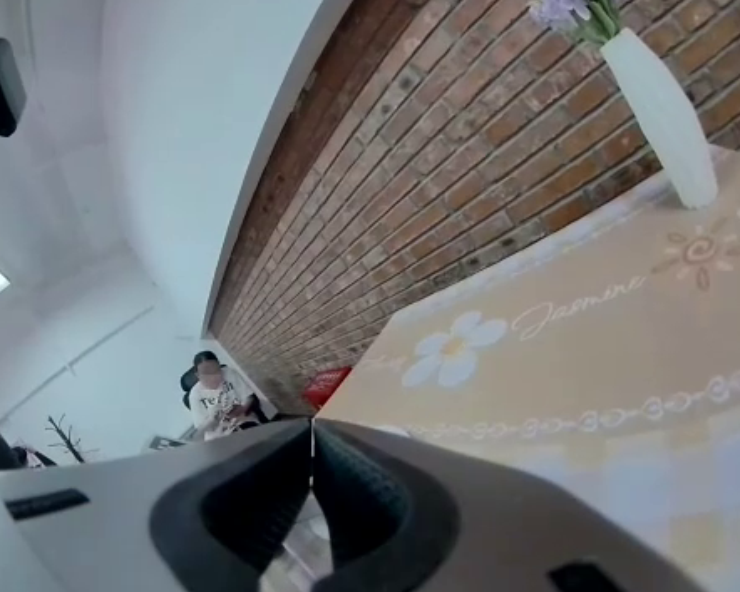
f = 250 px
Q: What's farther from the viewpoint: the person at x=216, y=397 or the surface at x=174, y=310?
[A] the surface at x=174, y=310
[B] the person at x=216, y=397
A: A
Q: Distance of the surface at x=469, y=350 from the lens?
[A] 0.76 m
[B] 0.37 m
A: B
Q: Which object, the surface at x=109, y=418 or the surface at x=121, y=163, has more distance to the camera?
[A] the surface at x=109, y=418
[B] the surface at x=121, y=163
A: A
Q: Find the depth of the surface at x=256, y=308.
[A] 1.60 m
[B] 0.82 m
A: A
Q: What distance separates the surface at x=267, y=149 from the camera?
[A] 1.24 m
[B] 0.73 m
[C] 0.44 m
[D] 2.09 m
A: B
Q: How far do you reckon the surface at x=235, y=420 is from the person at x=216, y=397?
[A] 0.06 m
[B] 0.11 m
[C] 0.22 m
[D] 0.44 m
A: C
